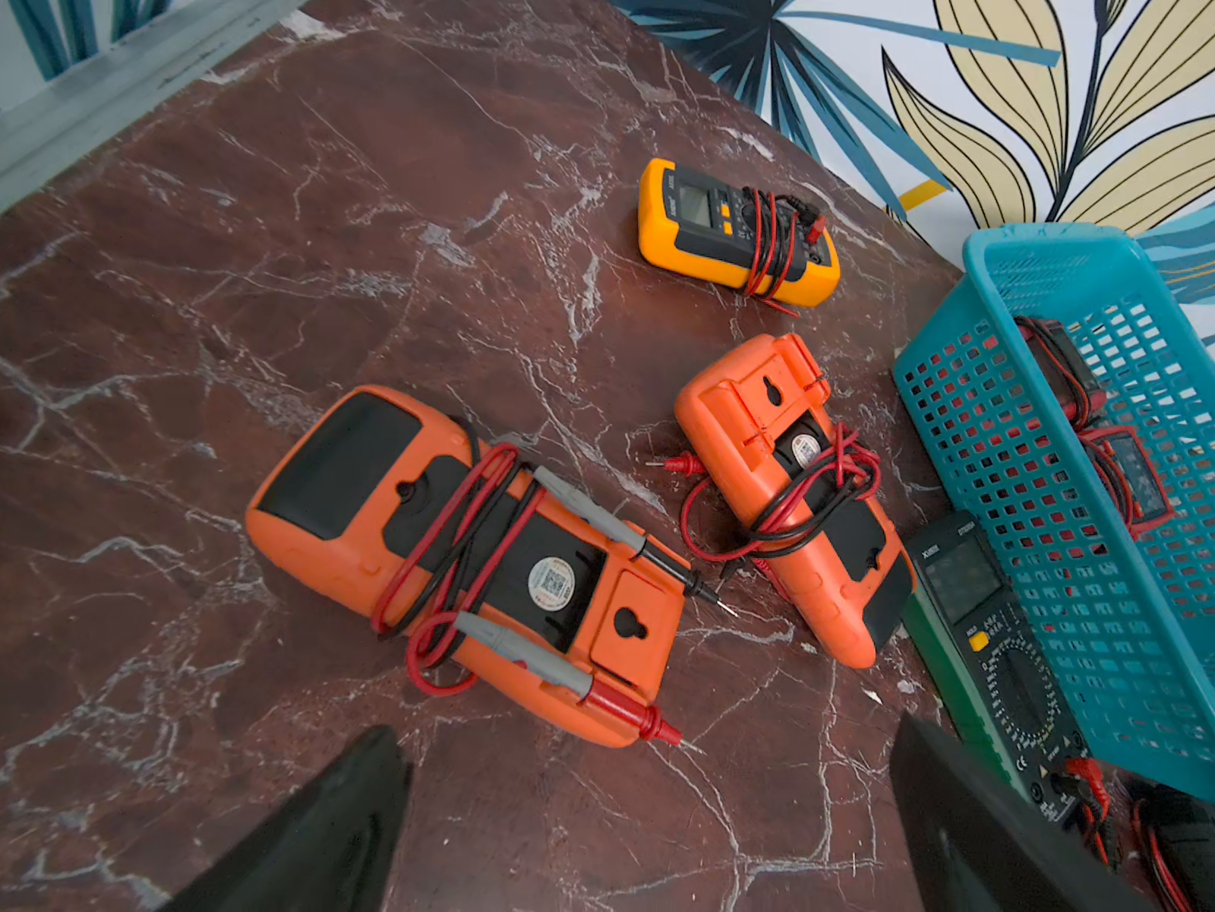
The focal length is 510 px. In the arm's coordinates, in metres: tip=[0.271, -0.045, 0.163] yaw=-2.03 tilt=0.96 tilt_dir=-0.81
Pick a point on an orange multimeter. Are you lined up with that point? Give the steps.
Orange multimeter: pixel (350, 501)
Spot straight below the gripper: (495, 714)
Error right in the image ~ -0.068 m
Error up in the image ~ 0.067 m
Image right, in the arm's axes = (cos(yaw), sin(yaw)) = (cos(-2.03), sin(-2.03)) = (-0.443, -0.896)
Image up, in the arm's axes = (-sin(yaw), cos(yaw)) = (0.896, -0.443)
Move = error right * image right + error up * image up = -0.068 * (-0.443, -0.896) + 0.067 * (0.896, -0.443) = (0.090, 0.031) m
Target = tip + move = (0.271, -0.045) + (0.090, 0.031) = (0.361, -0.014) m
Length of the move = sqrt(0.090**2 + 0.031**2) = 0.095 m
Lined up (within 0.02 m)? 0.095 >= 0.02, so no
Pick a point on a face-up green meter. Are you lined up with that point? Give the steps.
Face-up green meter: pixel (967, 625)
Spot straight below the gripper: (495, 714)
Error right in the image ~ 0.272 m
Error up in the image ~ 0.042 m
Image right, in the arm's axes = (cos(yaw), sin(yaw)) = (cos(-2.03), sin(-2.03)) = (-0.443, -0.896)
Image up, in the arm's axes = (-sin(yaw), cos(yaw)) = (0.896, -0.443)
Move = error right * image right + error up * image up = 0.272 * (-0.443, -0.896) + 0.042 * (0.896, -0.443) = (-0.083, -0.262) m
Target = tip + move = (0.271, -0.045) + (-0.083, -0.262) = (0.188, -0.307) m
Length of the move = sqrt((-0.083)**2 + (-0.262)**2) = 0.275 m
Lined up (within 0.02 m)? 0.275 >= 0.02, so no
